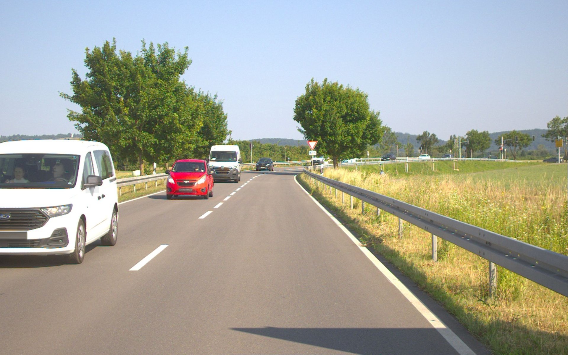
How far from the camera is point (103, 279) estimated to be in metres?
12.7

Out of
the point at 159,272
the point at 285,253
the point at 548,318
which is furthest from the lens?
the point at 285,253

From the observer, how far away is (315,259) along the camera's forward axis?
1535cm

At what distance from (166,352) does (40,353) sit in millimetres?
995

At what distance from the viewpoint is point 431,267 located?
546 inches

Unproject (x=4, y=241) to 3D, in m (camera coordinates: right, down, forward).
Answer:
(-4.02, 0.97, 14.65)

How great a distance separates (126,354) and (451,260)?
7.65m

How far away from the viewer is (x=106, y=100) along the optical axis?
68032 millimetres

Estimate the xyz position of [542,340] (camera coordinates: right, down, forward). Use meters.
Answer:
(2.09, 1.33, 8.14)

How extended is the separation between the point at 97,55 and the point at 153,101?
223 inches

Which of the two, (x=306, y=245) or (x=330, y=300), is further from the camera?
(x=306, y=245)

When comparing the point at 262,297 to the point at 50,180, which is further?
the point at 50,180

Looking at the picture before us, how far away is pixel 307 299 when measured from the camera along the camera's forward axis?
11.1 meters

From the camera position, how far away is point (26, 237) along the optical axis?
14.8 metres

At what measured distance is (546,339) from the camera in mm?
8462

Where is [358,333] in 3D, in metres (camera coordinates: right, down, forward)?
(0.67, 1.39, 8.93)

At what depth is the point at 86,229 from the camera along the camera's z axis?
14.8 metres

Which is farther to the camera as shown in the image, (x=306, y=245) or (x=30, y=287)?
(x=306, y=245)

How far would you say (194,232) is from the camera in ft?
67.4

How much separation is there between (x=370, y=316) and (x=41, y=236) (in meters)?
6.66

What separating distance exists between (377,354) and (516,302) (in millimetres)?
3272

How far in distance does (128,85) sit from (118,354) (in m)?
60.7

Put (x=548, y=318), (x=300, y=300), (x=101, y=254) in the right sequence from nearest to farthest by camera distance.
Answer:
(x=548, y=318) < (x=300, y=300) < (x=101, y=254)
